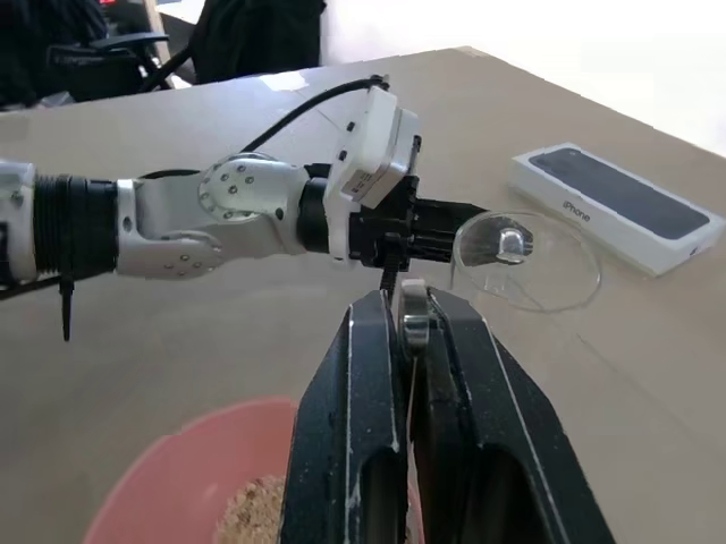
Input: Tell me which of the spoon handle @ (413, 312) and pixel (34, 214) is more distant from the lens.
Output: pixel (34, 214)
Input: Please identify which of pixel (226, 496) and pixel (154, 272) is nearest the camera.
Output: pixel (226, 496)
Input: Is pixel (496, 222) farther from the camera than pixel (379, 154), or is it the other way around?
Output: pixel (496, 222)
